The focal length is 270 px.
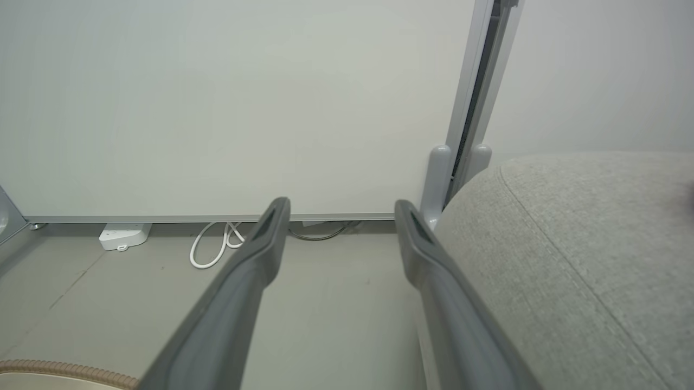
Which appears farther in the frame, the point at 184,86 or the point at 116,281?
the point at 116,281

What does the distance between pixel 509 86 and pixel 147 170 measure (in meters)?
0.684

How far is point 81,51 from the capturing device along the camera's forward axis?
392mm

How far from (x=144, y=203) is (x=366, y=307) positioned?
0.507 meters

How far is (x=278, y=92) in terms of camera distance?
43.8 centimetres

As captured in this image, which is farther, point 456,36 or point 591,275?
point 456,36

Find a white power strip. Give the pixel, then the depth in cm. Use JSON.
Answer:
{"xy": [124, 236], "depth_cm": 59.1}

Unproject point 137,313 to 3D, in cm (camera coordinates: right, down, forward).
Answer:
(-37.3, 21.7, 46.7)

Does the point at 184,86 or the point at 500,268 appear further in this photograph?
the point at 184,86

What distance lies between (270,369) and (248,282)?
415 mm

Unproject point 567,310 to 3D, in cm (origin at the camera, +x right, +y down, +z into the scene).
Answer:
(11.6, 6.1, 13.3)

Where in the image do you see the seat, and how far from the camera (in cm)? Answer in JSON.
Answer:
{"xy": [585, 244], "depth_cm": 14.9}

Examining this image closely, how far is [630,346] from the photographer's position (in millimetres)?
106

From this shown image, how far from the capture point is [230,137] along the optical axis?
479 mm

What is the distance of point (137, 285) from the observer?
0.518m

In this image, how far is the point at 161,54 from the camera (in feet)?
1.314

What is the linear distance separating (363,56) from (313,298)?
1.417 feet

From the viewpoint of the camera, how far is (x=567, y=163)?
22.0cm

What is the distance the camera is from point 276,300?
0.497 meters
